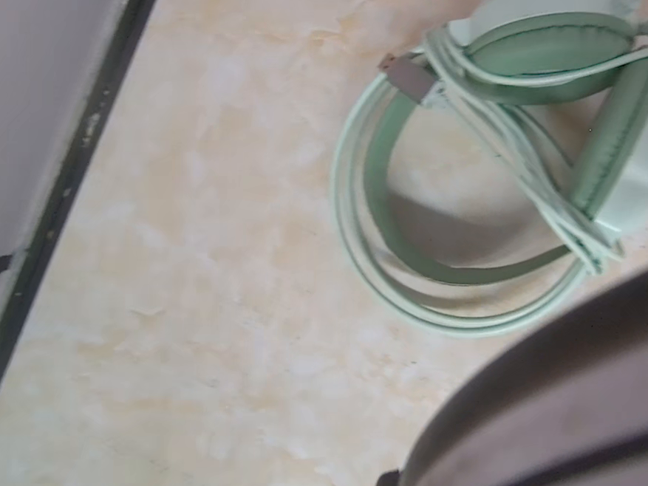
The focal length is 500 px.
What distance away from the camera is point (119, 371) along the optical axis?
397mm

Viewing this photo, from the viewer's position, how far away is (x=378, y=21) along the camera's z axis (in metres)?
0.36

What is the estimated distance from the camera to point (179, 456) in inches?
15.08

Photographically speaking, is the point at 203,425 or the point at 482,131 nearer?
the point at 482,131

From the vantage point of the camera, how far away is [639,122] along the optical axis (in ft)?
0.72

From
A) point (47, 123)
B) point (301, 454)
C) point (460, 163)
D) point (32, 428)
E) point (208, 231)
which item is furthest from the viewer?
point (47, 123)

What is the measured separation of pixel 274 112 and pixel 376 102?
81 millimetres

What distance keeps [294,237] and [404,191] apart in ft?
0.28

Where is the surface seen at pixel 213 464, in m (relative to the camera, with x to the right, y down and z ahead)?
(-0.072, 0.144, 0.376)

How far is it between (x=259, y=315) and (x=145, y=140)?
150mm

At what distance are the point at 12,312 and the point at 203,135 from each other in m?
0.22

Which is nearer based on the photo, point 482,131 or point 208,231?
point 482,131

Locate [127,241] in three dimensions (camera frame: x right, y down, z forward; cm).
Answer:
(-13.9, -0.2, 39.9)

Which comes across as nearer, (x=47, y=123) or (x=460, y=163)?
(x=460, y=163)

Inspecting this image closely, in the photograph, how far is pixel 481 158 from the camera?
333 millimetres

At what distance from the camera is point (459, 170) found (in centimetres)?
33.7

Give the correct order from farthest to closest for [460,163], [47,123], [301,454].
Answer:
[47,123]
[301,454]
[460,163]

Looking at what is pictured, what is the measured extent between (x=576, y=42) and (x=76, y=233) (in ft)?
1.20

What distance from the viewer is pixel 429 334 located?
1.113ft

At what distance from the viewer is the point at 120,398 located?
39.6 cm

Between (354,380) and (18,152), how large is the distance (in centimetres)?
31.4

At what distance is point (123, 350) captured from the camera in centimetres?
39.7

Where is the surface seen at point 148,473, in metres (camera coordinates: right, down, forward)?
(-0.118, 0.151, 0.388)
